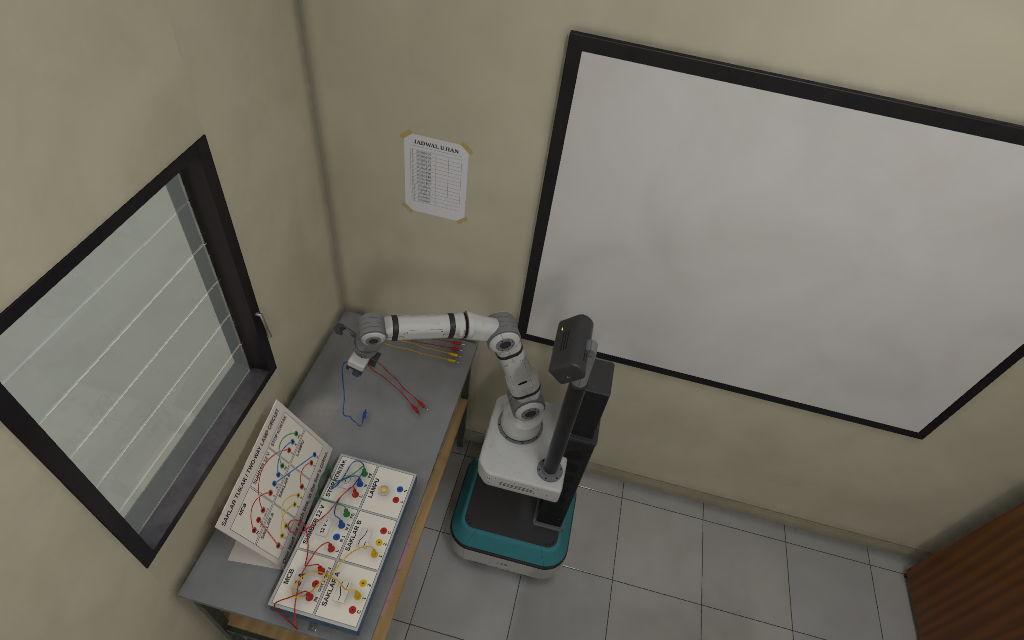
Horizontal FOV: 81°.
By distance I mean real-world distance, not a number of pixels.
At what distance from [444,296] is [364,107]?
0.787 meters

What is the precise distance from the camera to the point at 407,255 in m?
2.225

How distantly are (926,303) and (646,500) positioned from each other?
1.595 metres

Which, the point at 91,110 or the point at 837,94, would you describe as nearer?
the point at 91,110

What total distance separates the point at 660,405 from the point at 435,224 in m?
1.213

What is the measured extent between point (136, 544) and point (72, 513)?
0.289 meters

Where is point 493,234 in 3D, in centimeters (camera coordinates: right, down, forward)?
(-6.4, -29.5, 205.4)

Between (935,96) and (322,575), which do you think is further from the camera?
(322,575)

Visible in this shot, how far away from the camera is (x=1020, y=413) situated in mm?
2084

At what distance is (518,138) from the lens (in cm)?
176.6

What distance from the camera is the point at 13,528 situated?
112.3 cm

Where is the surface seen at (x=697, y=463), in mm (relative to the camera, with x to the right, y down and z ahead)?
(859, 665, 2762)

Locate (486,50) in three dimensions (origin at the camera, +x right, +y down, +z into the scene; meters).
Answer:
(-0.068, -0.722, 1.598)

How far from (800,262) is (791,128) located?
45.7cm

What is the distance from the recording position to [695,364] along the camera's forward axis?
225.7cm

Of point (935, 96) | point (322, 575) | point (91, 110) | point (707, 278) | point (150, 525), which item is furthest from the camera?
point (707, 278)

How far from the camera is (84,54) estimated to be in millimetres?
1023

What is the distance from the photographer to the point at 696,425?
255.9 cm

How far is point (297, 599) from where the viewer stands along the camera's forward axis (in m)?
1.707

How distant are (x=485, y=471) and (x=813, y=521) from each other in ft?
5.994

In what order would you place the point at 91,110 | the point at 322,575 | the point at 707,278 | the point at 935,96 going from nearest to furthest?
the point at 91,110
the point at 935,96
the point at 322,575
the point at 707,278

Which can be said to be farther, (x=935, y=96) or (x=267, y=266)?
(x=267, y=266)

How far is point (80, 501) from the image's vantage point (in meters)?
1.277
